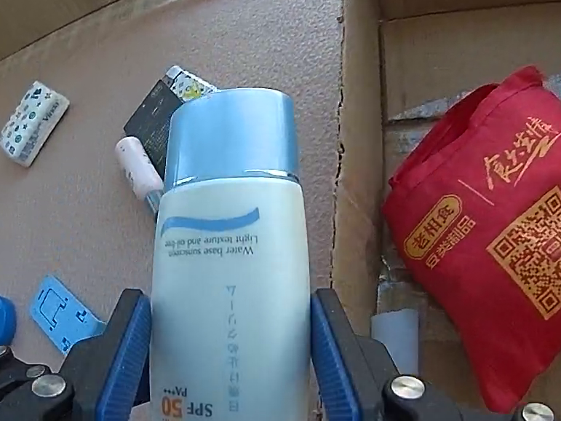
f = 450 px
> Which object has the greater depth, the blue cap at [225, 135] or the cardboard box at [452, 6]?
cardboard box
> What is the length of the blue cap at [225, 135] at its widest or tallest, whichever is longer? (in cm) Digits only.
3.7
